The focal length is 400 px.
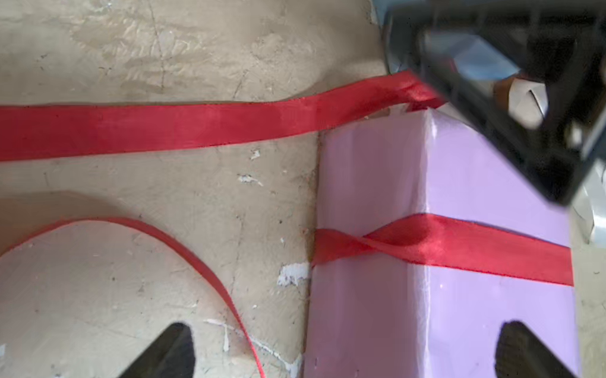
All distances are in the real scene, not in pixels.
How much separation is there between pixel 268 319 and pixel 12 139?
12.8 cm

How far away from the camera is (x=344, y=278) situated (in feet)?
0.64

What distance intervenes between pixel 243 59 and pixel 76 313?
12.7cm

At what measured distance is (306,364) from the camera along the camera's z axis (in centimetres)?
21.1

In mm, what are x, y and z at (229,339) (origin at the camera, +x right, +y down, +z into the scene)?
(-31, 62, 199)

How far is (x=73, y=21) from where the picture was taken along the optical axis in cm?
17.4

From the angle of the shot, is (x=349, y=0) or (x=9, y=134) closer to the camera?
(x=9, y=134)

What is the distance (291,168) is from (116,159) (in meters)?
0.08

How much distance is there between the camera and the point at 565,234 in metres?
0.22

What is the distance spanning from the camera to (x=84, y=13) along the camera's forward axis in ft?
0.58

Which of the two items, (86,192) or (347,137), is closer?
(86,192)

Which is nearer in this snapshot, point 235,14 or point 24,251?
point 24,251

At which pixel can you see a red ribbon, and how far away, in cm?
(448, 248), 16.5 cm

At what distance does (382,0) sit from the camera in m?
0.26

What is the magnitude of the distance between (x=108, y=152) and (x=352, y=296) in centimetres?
12.0

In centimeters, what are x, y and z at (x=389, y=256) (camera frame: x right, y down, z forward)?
(3.8, 2.6, 17.3)

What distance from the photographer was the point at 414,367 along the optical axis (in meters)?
0.16

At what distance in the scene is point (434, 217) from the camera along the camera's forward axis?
16.4 centimetres
